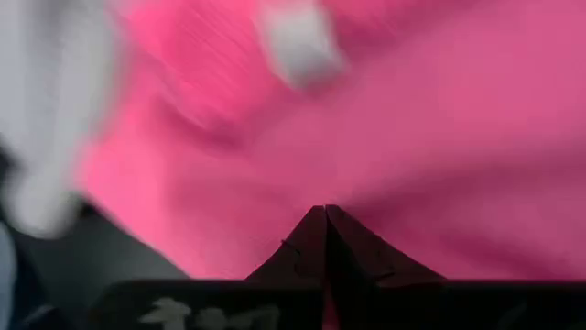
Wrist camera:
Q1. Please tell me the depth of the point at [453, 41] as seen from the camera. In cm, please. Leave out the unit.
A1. 9.4

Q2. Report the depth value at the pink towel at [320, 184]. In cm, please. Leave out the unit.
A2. 11.9

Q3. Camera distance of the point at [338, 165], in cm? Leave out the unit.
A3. 11.5

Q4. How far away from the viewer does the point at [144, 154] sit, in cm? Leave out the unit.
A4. 14.4

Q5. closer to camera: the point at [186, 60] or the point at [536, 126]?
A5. point at [536, 126]

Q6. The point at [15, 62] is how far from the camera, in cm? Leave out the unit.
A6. 17.7

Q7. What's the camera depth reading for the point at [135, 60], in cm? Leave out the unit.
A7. 14.2

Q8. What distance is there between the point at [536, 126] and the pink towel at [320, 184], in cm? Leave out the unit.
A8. 7.2

